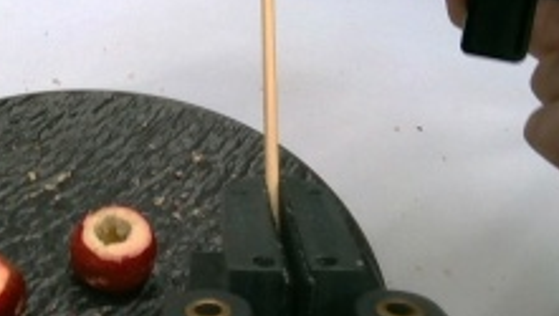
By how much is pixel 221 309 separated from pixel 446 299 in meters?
0.19

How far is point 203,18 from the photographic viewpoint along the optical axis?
382mm

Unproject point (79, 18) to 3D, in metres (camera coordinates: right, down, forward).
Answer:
(-0.130, -0.090, 0.348)

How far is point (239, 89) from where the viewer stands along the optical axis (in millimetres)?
326

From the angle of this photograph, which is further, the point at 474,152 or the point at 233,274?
the point at 474,152

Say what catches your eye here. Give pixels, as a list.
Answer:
- skewer [266, 79]

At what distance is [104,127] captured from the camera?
0.810ft

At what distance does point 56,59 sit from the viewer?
0.31 meters

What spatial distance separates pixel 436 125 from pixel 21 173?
236mm

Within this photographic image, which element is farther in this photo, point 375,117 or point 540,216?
point 375,117

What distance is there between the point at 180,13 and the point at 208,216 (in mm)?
201

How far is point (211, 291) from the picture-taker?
0.07 metres

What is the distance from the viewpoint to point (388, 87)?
0.36 metres

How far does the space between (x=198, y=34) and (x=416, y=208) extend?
18.3 centimetres

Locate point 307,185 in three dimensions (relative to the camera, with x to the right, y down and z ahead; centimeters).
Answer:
(0.5, 0.5, 10.2)

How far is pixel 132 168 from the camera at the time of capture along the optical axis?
0.780ft

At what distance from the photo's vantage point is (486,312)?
23.8 centimetres

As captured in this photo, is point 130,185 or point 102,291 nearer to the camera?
point 102,291
